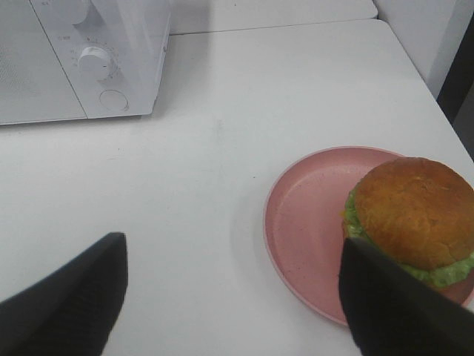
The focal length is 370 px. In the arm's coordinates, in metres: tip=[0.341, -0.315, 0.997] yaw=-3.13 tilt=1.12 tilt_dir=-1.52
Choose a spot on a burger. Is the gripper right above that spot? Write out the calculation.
Burger: pixel (415, 212)
Going straight down, the gripper lands: below the image
Error right in the image ≈ 0.126 m
Error up in the image ≈ 0.103 m
Image right, in the arm's axes = (cos(yaw), sin(yaw)) = (cos(-3.13), sin(-3.13)) = (-1.000, -0.012)
Image up, in the arm's axes = (-sin(yaw), cos(yaw)) = (0.012, -1.000)
Move = error right · image right + error up · image up = 0.126 · (-1.000, -0.012) + 0.103 · (0.012, -1.000) = (-0.125, -0.105) m
Target = tip + move = (0.341, -0.315) + (-0.125, -0.105) = (0.216, -0.420) m
Distance to move = √((-0.125)² + (-0.105)²) = 0.163 m
Lined up (within 0.02 m)? 0.163 ≥ 0.02, so no
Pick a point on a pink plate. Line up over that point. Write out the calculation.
Pink plate: pixel (310, 222)
Going straight down, the gripper lands: below the image
Error right in the image ≈ 0.067 m
Error up in the image ≈ 0.164 m
Image right, in the arm's axes = (cos(yaw), sin(yaw)) = (cos(-3.13), sin(-3.13)) = (-1.000, -0.012)
Image up, in the arm's axes = (-sin(yaw), cos(yaw)) = (0.012, -1.000)
Move = error right · image right + error up · image up = 0.067 · (-1.000, -0.012) + 0.164 · (0.012, -1.000) = (-0.065, -0.165) m
Target = tip + move = (0.341, -0.315) + (-0.065, -0.165) = (0.276, -0.480) m
Distance to move = √((-0.065)² + (-0.165)²) = 0.177 m
Lined up already (within 0.02 m)? 0.177 ≥ 0.02, so no
